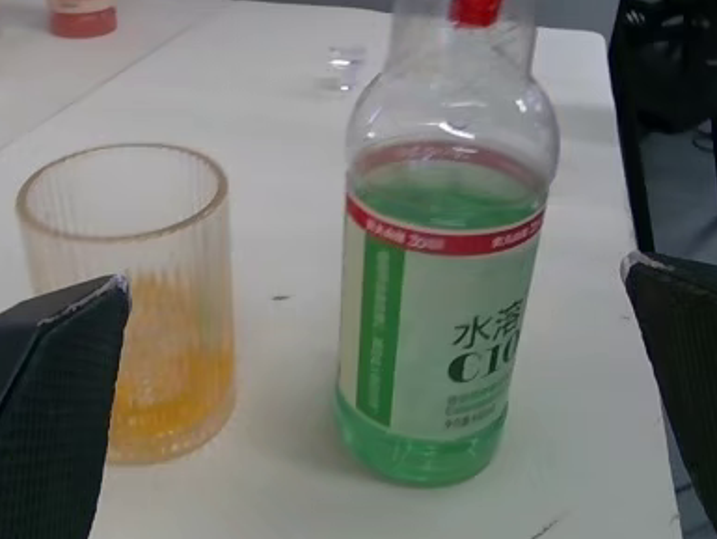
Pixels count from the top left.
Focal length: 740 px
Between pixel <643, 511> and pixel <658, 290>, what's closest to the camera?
pixel <658, 290>
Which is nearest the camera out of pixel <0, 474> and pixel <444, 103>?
pixel <0, 474>
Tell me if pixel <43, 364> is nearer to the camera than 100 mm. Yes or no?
yes
